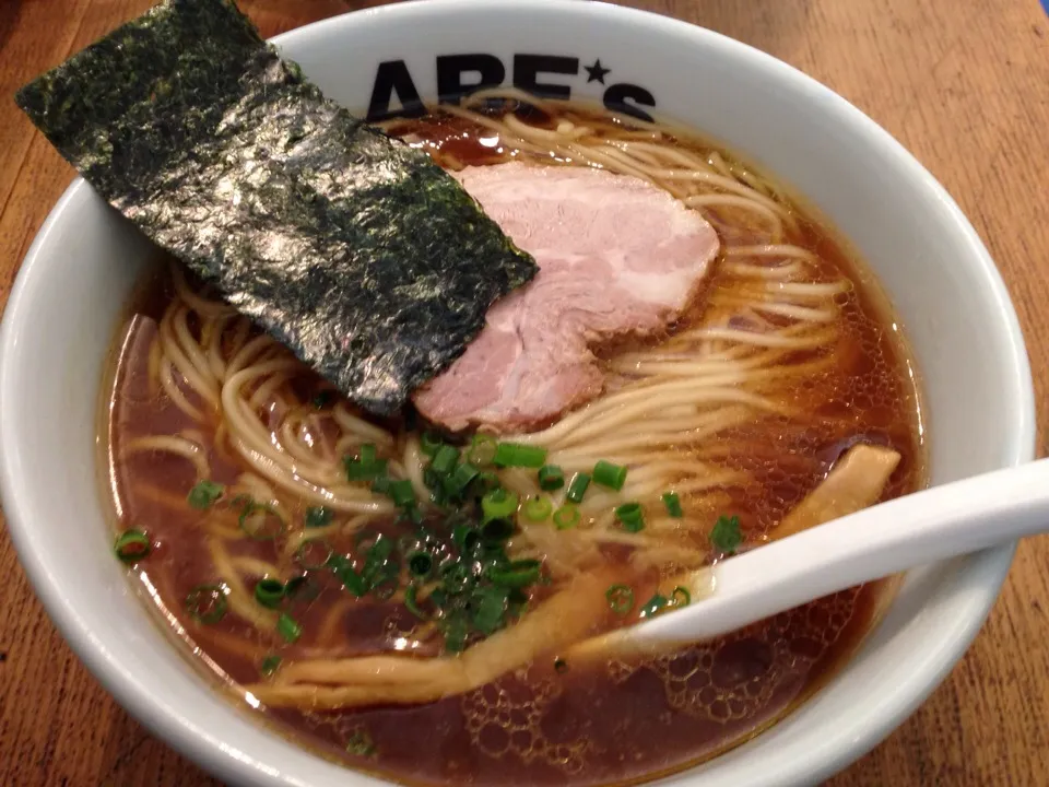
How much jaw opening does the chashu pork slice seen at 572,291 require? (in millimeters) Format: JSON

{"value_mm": 63}

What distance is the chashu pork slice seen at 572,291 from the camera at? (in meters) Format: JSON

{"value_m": 0.237}

